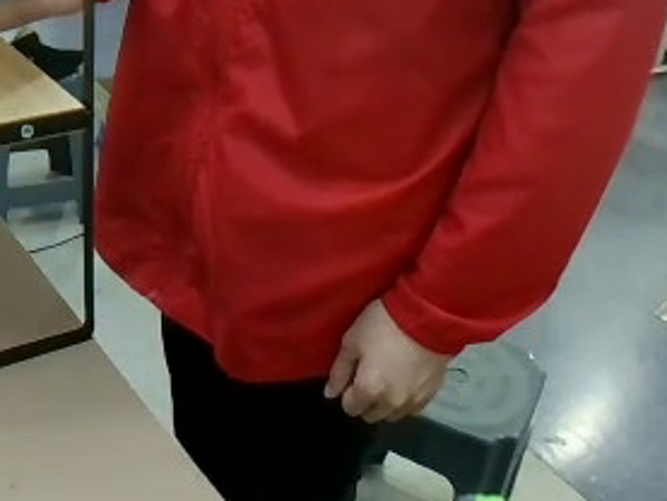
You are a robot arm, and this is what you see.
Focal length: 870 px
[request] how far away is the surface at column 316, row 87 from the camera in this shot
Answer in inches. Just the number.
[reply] 20.7
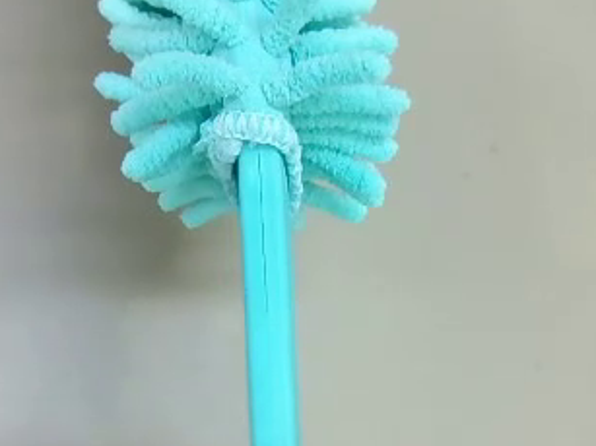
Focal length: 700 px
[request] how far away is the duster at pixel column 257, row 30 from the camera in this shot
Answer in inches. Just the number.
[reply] 5.4
